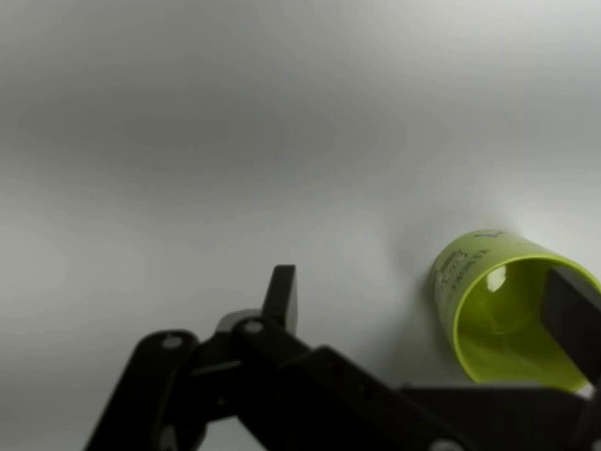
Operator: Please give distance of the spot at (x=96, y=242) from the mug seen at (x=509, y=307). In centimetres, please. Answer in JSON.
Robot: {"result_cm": 30.7}
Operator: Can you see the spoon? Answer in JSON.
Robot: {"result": false}
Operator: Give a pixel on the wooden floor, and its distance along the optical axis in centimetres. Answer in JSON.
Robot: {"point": null, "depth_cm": null}
